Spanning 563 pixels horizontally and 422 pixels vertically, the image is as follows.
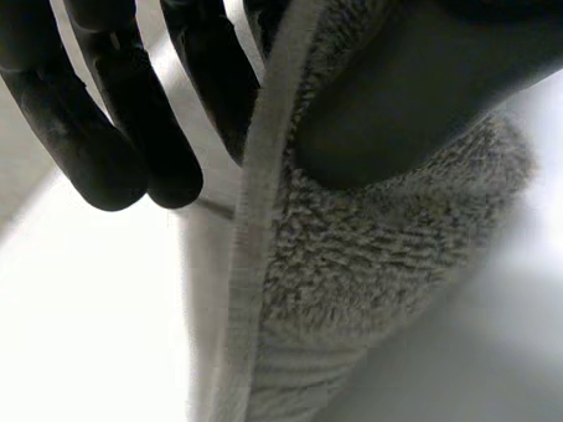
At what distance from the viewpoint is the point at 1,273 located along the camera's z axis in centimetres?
50.8

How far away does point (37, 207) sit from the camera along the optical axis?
1.947ft

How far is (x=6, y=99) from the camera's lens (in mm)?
609

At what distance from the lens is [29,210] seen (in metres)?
0.62

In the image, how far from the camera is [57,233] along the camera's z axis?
46.9 cm

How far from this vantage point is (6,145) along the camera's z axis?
617 mm
